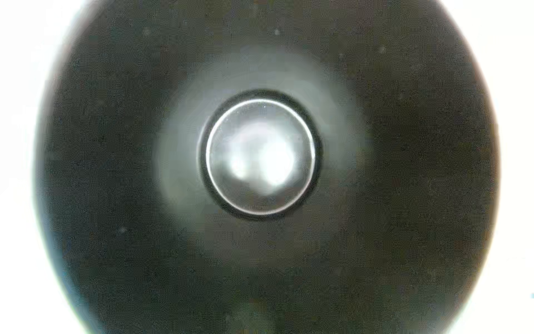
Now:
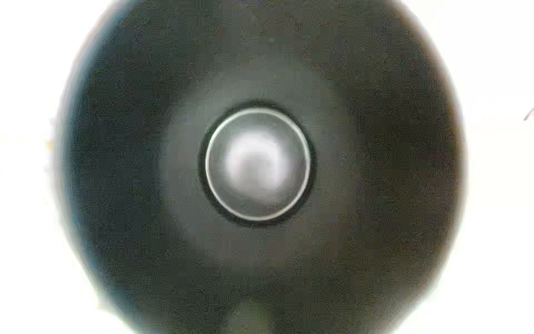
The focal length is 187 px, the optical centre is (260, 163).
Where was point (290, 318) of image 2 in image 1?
on the gripper
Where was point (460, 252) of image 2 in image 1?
out of view
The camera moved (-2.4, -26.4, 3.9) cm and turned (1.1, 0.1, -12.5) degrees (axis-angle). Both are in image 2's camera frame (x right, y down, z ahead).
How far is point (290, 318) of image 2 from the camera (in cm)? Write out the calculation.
Match in image 1: it moves with the camera, so can't triangulate
Depth ≈ 6.9 cm
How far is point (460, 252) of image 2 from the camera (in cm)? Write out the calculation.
Match in image 1: out of view, so can't triangulate
Depth ≈ 14.4 cm
